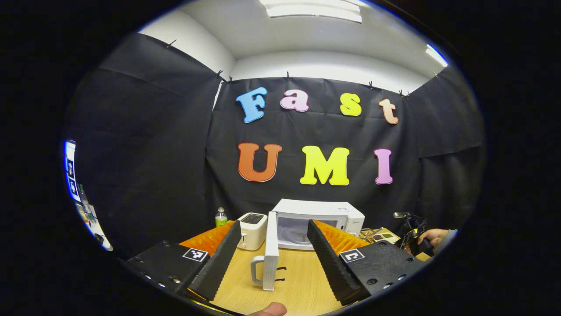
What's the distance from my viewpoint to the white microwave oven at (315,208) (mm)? about 636 millimetres
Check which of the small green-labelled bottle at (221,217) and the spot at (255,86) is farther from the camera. the spot at (255,86)
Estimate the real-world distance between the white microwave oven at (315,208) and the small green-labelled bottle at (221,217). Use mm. about 464 millimetres
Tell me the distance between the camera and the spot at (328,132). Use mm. about 961 millimetres
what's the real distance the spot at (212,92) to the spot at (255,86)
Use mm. about 388 millimetres
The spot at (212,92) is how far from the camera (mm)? about 991 millimetres
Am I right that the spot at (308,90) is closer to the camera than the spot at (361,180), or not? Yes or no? no
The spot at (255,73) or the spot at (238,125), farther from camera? the spot at (255,73)
